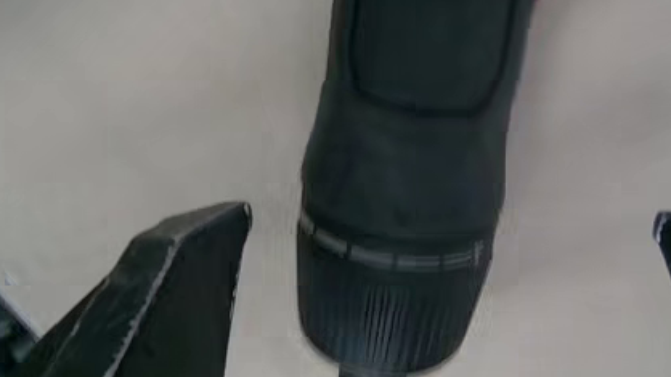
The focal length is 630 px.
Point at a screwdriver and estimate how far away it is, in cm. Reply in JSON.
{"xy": [424, 79], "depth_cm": 10.4}
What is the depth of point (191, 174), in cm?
14.7
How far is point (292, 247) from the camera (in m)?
0.149
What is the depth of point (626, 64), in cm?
13.1
